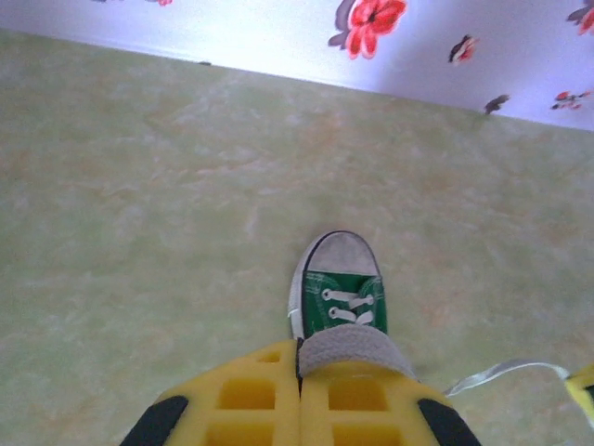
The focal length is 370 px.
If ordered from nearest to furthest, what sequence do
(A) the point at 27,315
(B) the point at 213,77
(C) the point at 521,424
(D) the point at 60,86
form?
(A) the point at 27,315 → (C) the point at 521,424 → (D) the point at 60,86 → (B) the point at 213,77

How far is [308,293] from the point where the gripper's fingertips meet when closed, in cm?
23.9

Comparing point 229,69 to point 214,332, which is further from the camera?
point 229,69

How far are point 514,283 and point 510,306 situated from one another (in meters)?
0.035

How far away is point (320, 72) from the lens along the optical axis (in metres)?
0.530

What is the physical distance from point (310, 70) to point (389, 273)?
31.4 cm

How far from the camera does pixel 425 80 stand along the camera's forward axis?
565 mm

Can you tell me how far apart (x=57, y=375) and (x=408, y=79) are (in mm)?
565

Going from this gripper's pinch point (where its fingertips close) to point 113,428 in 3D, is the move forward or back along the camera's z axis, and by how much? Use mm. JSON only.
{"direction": "forward", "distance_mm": 167}

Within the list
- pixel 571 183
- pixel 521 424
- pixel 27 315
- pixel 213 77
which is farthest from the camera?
pixel 571 183

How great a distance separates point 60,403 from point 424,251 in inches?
14.92

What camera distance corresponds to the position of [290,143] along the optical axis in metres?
0.462

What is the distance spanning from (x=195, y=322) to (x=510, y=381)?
0.326 meters

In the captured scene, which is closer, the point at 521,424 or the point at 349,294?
the point at 349,294

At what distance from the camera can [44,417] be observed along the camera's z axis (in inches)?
10.02

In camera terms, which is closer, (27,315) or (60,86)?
(27,315)

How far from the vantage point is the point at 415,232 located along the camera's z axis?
17.52 inches

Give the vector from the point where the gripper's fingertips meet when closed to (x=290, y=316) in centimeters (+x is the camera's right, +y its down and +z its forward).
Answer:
(-0.8, 5.8, 24.5)

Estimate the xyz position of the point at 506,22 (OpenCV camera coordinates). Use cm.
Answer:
(28.8, -27.5, 49.7)

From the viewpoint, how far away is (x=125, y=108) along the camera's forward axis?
41.7cm

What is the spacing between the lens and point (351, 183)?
1.499 ft

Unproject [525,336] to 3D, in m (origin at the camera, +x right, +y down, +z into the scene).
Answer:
(0.260, 0.130, 0.411)

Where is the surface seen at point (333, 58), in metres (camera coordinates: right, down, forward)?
(0.052, -0.232, 0.513)

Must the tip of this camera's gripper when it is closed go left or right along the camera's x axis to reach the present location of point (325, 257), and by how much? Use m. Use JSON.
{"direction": "right", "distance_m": 0.026}

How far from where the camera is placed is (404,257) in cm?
42.0

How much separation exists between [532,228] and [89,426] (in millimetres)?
563

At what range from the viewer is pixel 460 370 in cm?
36.6
